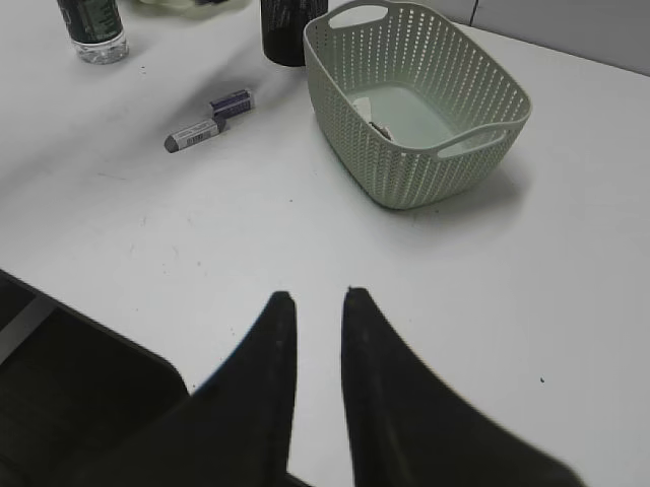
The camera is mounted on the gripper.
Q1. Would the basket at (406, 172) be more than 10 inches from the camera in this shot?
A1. Yes

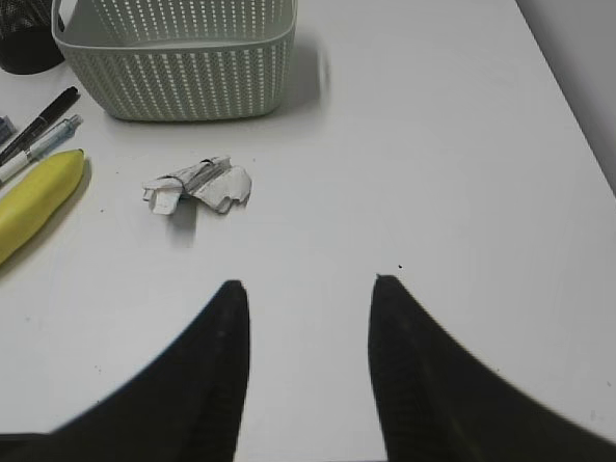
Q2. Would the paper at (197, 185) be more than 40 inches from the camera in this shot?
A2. No

